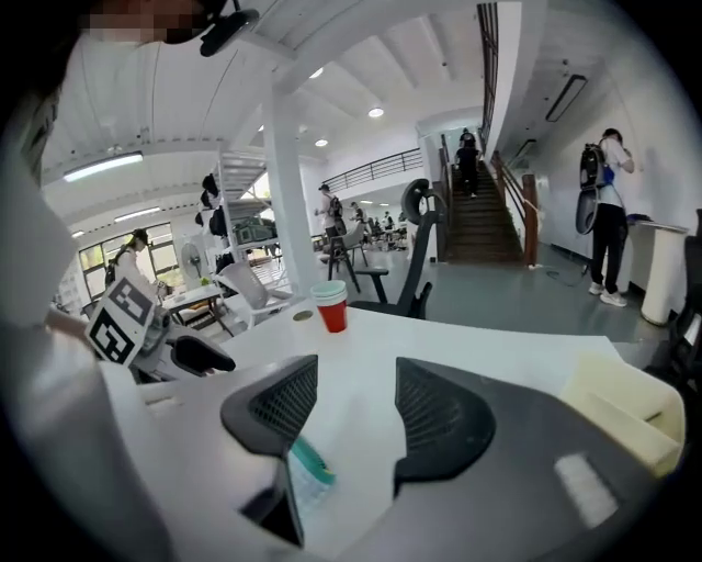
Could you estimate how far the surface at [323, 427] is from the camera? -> 15.2 cm
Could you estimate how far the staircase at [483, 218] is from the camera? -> 251.9 cm
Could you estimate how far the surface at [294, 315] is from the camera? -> 44.6 cm
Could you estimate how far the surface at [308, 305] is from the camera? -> 50.0 cm
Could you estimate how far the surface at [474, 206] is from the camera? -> 273.0 cm
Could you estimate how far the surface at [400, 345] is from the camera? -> 27.7 cm
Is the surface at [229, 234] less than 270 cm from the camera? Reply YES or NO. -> YES
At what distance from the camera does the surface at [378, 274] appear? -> 105.1 cm
